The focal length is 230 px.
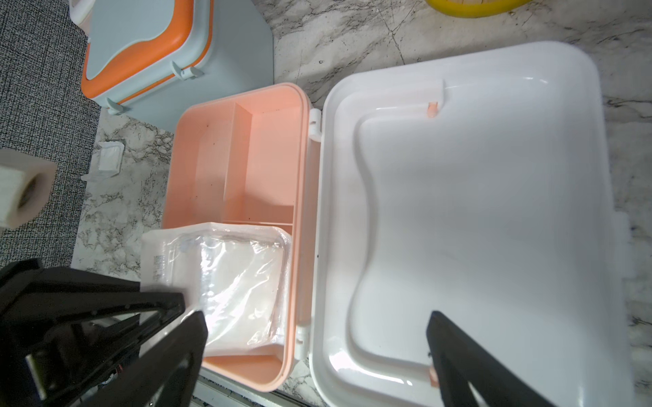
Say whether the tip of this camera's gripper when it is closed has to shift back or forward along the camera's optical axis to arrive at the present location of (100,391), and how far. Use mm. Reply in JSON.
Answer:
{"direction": "back", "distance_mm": 38}

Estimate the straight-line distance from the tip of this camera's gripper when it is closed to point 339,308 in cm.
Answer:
7.9

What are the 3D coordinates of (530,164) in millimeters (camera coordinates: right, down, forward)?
(138, -20, 147)

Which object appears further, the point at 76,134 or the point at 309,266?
the point at 76,134

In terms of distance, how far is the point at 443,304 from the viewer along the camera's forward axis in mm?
157

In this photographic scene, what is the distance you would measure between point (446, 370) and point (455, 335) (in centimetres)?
1.6

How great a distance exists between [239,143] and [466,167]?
192 millimetres

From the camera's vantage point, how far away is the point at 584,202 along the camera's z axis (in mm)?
134

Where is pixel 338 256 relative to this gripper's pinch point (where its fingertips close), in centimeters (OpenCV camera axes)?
(1.5, -0.9, 7.8)

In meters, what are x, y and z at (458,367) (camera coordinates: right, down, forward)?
(0.050, 0.057, 0.081)

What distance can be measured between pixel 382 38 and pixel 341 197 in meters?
0.248

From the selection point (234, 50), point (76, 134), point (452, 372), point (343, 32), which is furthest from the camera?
point (76, 134)

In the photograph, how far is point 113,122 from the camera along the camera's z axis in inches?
23.01

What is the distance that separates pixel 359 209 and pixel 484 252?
87 mm

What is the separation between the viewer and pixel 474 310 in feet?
0.495

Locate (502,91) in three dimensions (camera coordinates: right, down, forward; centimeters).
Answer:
(12.7, -6.8, 15.6)

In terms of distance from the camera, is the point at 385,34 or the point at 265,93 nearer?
the point at 265,93

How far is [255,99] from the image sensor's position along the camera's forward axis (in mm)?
209

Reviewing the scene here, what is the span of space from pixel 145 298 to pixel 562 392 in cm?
27.0

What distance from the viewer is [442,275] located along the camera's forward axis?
0.160 m

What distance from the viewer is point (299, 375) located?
0.287 meters

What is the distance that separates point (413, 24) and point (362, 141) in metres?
0.216

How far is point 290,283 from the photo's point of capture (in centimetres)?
16.1

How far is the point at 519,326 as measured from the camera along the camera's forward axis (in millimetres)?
141

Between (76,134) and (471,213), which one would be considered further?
(76,134)

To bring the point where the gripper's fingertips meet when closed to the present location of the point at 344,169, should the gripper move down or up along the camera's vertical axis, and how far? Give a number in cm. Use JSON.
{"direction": "up", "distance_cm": 7.2}

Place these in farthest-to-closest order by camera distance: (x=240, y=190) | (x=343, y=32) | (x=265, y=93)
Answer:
(x=343, y=32) → (x=240, y=190) → (x=265, y=93)
